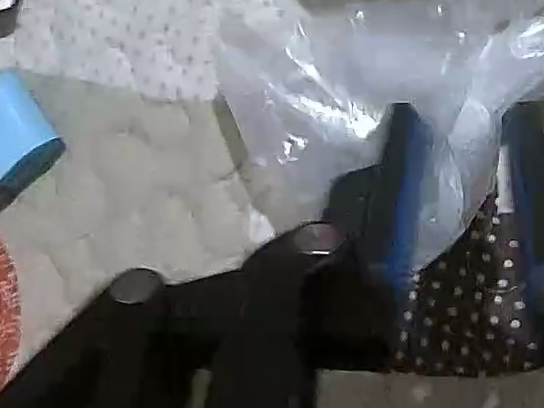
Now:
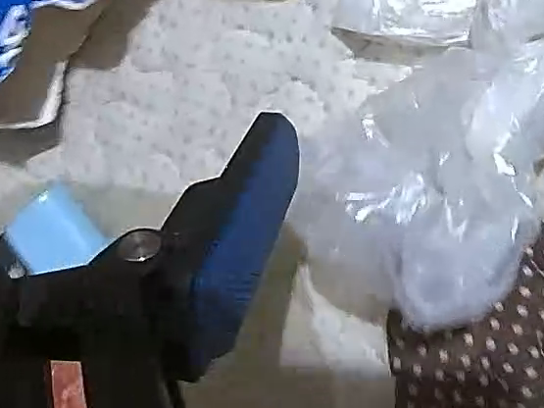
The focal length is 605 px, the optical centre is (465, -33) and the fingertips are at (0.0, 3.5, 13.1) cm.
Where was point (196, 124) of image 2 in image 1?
[153, 20]
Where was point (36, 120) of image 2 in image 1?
out of view
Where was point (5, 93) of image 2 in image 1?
out of view
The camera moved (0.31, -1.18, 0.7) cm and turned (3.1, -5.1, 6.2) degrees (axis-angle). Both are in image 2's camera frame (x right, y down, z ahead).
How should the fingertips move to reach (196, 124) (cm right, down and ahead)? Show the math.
In image 1: (153, 20)
Lens distortion: too large to triangulate
Estimated depth ~ 15.5 cm
Right of the camera ~ -7.6 cm
Down from the camera ~ 4.4 cm
From the fingertips = (right, down, depth) - fingertips = (-7.6, 4.4, 15.5) - (0.0, 3.5, 13.1) = (-7.6, 0.9, 2.4) cm
Between the fingers? no
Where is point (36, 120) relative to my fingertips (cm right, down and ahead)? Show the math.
In image 1: out of view, so can't triangulate
Estimated depth ~ 14.6 cm
Right of the camera ~ -13.1 cm
Down from the camera ~ 4.7 cm
From the fingertips = (right, down, depth) - fingertips = (-13.1, 4.7, 14.6) - (0.0, 3.5, 13.1) = (-13.1, 1.2, 1.5) cm
Between the fingers? no
